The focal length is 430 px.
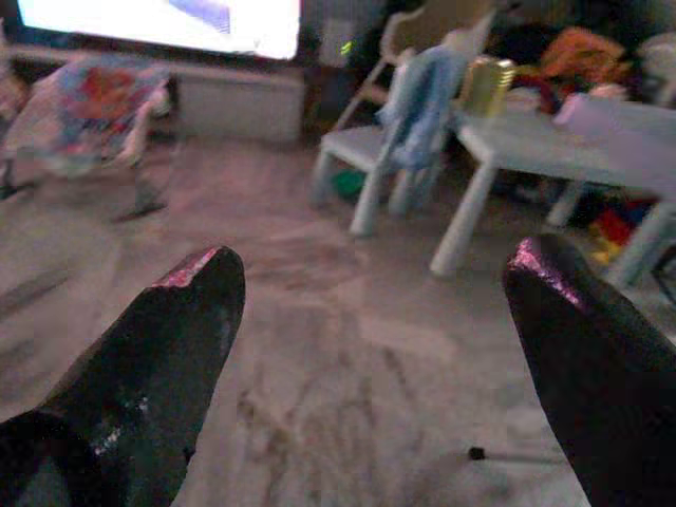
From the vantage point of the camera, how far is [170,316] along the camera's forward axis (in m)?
0.07

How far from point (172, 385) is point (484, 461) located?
1016 millimetres

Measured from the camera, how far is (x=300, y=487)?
2.718ft

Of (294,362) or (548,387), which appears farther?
(294,362)

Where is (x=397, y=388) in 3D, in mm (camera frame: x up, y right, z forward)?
(-335, 148, 1034)

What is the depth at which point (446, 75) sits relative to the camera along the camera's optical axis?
1.27 metres

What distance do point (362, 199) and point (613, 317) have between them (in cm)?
145.1

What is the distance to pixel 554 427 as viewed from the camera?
80 millimetres

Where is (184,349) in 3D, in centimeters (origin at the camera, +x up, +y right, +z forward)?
(-1.6, -2.5, 6.9)

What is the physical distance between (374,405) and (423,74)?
950 mm

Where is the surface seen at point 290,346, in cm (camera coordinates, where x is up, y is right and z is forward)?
(-24.6, -11.5, 108.3)

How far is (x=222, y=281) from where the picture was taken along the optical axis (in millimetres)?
88

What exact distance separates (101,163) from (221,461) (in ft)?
3.10

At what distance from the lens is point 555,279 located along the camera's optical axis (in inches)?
3.27

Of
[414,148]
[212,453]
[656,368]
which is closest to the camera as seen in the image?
[656,368]

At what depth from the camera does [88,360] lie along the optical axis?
0.201 ft

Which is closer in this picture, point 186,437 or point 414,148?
point 186,437

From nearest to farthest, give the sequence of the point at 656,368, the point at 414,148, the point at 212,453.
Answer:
the point at 656,368, the point at 212,453, the point at 414,148

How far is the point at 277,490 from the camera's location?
0.82 meters

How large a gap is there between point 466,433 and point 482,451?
5.5 cm

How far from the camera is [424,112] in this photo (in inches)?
52.49

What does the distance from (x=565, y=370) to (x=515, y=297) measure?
0.068 feet

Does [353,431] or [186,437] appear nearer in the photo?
[186,437]
